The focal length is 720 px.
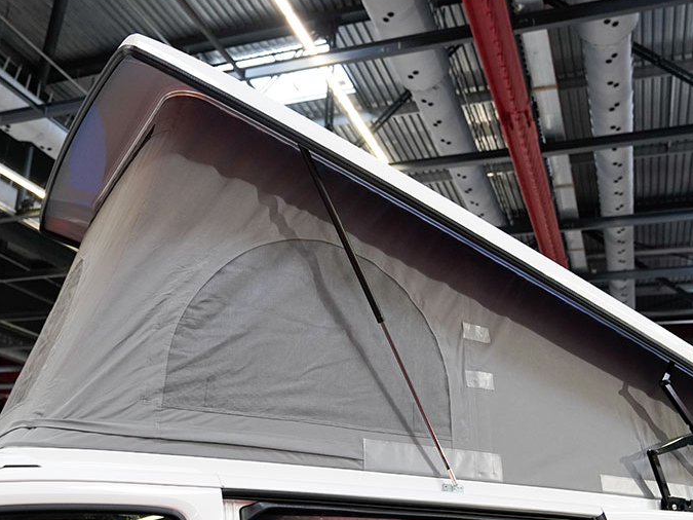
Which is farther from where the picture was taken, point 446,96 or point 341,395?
point 446,96

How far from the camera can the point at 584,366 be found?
1916 mm

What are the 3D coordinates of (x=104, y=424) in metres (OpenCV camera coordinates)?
(-0.43, 0.29, 1.25)

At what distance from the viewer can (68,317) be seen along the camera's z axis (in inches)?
57.6

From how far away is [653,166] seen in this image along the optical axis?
8.16m

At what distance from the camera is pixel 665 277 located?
10.8 metres

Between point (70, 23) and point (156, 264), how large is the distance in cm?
546

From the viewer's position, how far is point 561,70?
6491 millimetres

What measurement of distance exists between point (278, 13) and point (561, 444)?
474cm

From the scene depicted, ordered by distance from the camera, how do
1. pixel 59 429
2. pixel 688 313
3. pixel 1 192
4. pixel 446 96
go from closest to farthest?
pixel 59 429 → pixel 446 96 → pixel 1 192 → pixel 688 313

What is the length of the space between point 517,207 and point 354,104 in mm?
3045

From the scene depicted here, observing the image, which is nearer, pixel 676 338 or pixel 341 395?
pixel 341 395

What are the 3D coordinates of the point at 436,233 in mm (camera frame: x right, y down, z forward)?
(228, -66, 1812)

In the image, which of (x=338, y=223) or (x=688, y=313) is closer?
(x=338, y=223)

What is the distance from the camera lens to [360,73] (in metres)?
6.37

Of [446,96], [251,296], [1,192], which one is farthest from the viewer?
[1,192]

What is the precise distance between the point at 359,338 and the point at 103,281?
0.56 m

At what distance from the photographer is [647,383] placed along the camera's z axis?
1998 mm

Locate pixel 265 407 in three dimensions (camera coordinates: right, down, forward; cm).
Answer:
(-16, 29, 142)

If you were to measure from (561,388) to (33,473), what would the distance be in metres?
1.31

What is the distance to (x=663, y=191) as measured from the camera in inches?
340

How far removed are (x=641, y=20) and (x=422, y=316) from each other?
199 inches

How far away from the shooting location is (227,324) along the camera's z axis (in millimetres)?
1441
